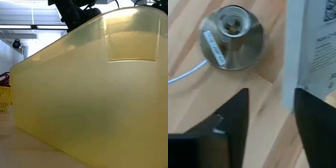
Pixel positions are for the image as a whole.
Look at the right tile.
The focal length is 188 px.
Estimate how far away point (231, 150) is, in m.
0.06
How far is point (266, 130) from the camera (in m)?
0.28
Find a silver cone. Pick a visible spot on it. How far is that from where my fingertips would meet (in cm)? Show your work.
Where the fingertips would meet: at (275, 98), depth: about 11.0 cm
Silver cone: at (231, 37), depth: about 21.8 cm
Forward = object depth - fingertip depth = 21.8 - 11.0 = 10.8 cm
Right of the fingertips: about -4.1 cm
Down from the fingertips: about -5.2 cm
Straight-line distance = sqrt(forward^2 + right^2 + down^2) = sqrt(10.8^2 + (-4.1)^2 + (-5.2)^2) = 12.7 cm
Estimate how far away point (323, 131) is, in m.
0.07
